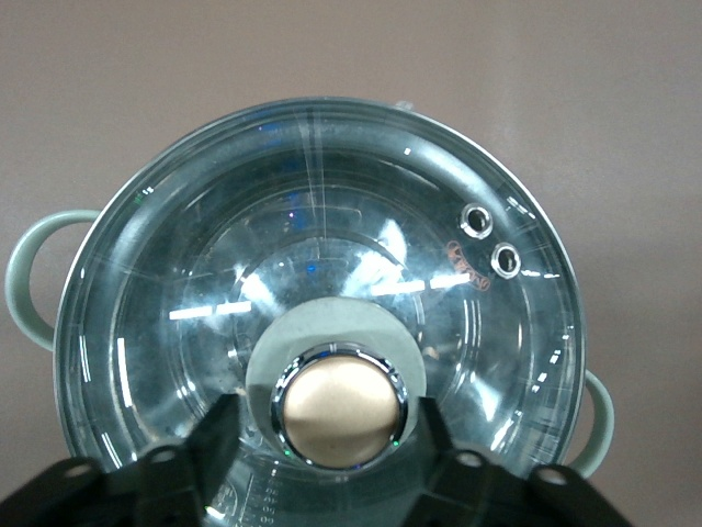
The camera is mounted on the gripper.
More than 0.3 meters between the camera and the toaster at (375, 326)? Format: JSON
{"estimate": null}

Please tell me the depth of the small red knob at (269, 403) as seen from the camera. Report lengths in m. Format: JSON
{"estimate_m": null}

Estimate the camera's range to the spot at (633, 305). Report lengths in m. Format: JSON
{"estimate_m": 0.348}

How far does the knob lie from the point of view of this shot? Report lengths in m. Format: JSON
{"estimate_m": 0.132}

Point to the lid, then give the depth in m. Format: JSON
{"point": [318, 240], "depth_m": 0.189}

